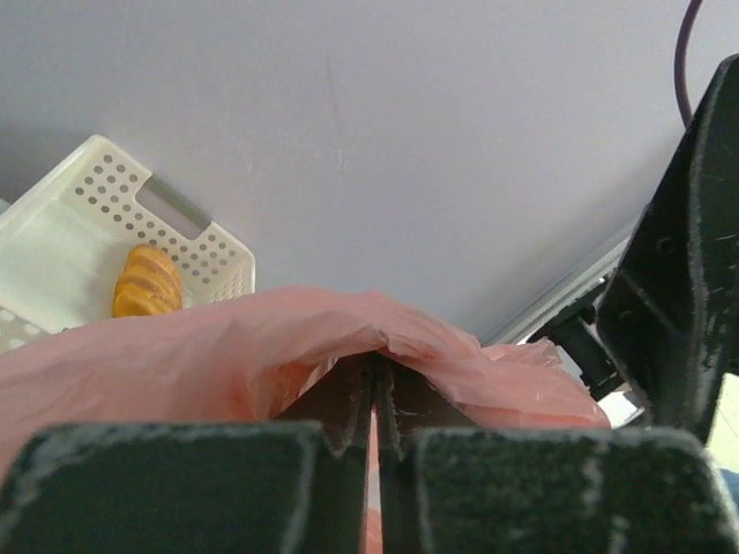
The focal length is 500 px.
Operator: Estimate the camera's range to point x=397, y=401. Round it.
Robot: About 9 centimeters from the camera.
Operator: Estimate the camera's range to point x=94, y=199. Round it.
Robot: About 53 centimeters from the camera.
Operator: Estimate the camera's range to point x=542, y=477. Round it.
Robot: About 3 centimeters from the camera.
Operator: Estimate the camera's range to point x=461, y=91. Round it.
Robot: About 56 centimeters from the camera.
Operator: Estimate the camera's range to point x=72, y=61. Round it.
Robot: About 48 centimeters from the camera.
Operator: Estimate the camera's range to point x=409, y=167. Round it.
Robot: About 60 centimeters from the camera.
